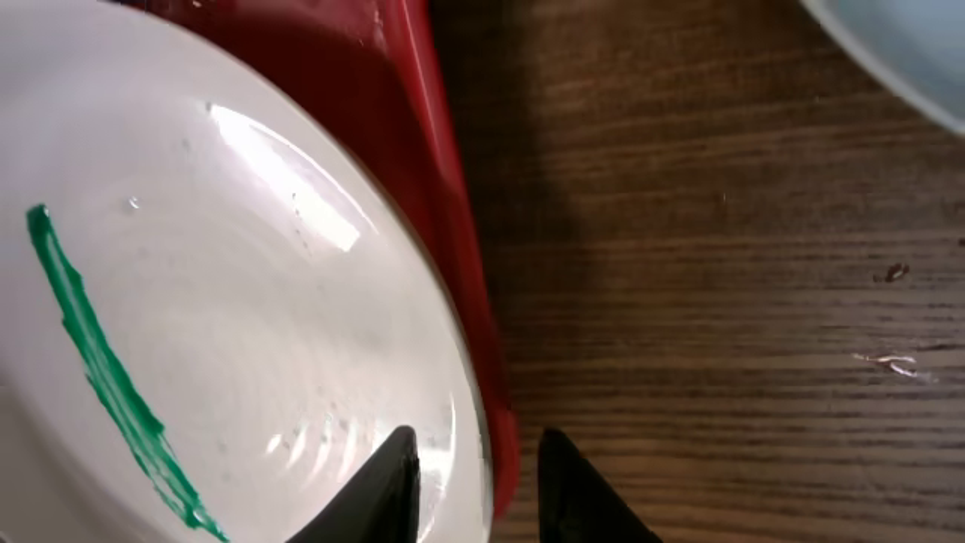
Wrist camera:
The plate at [226, 302], relative to the gripper: left side or right side? -> Left.
Find the depth of the plate at [226, 302]. (Unit: millimeters) -> The camera is 129 millimetres from the plate at [226, 302].
vertical offset, wrist-cam image, gripper line to the plate at [226, 302]
(Unit: millimeters) -> Shift 10 millimetres up to line up.
